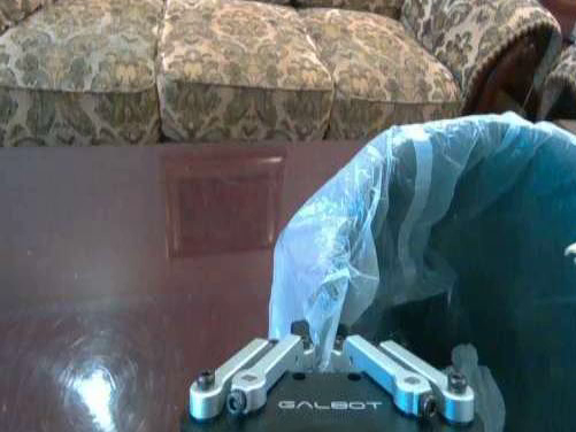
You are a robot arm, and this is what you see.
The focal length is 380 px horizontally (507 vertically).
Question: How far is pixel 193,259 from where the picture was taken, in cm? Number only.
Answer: 60.8

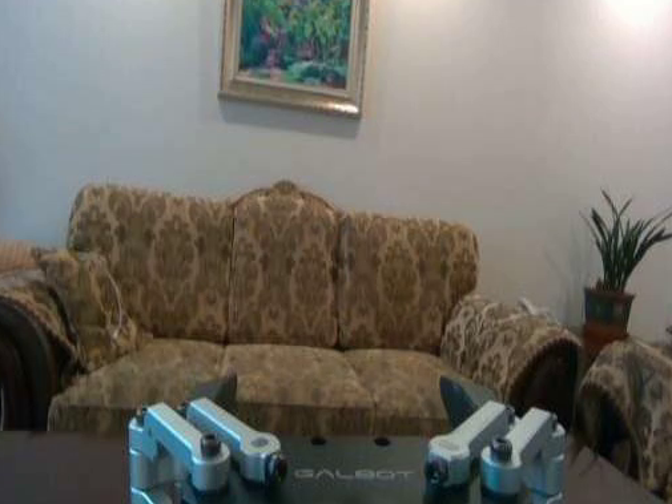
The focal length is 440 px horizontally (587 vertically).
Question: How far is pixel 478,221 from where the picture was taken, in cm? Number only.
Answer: 262.1

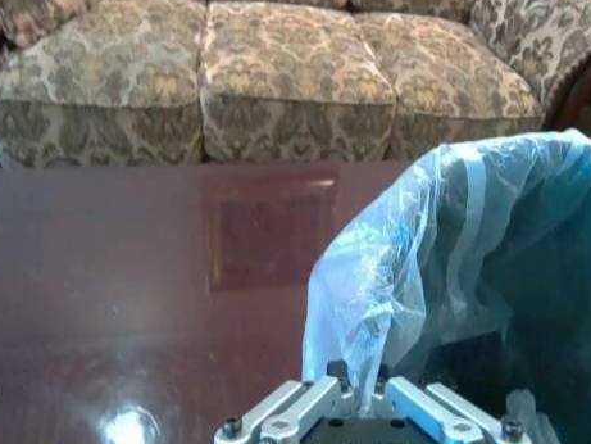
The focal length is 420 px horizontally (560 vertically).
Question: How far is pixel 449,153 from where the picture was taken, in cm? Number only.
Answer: 23.7

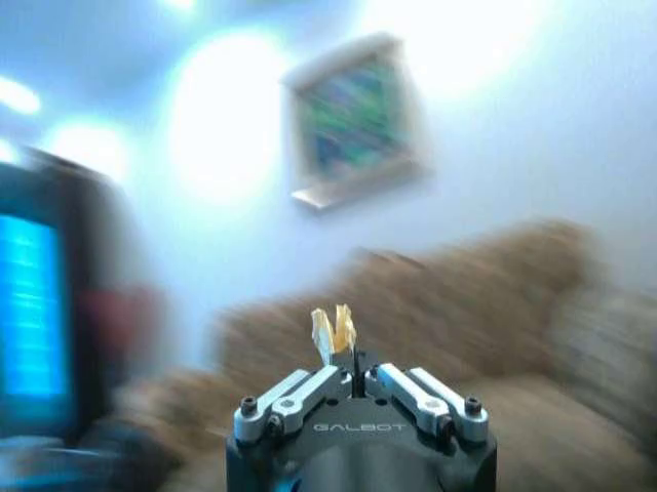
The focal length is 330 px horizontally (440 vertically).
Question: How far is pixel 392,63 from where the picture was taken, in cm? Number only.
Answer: 200.6

